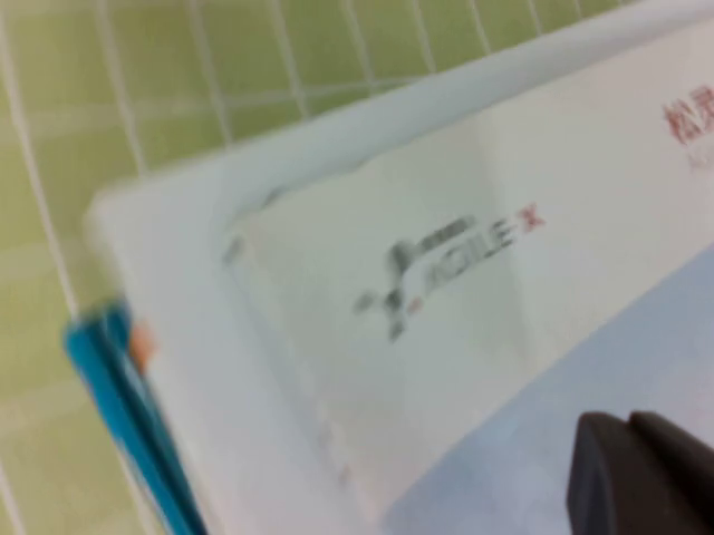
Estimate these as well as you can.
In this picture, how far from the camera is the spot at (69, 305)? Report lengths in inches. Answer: Estimated at 10.6 in.
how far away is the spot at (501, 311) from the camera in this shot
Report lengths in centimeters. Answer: 14.9 cm, roughly.
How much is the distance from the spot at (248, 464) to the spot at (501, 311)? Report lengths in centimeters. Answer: About 6.4 cm, straight-line.
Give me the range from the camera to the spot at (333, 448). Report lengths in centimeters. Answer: The camera is 12.9 cm from the spot at (333, 448).
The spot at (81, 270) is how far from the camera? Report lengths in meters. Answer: Around 0.274 m.
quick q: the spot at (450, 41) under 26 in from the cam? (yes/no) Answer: yes
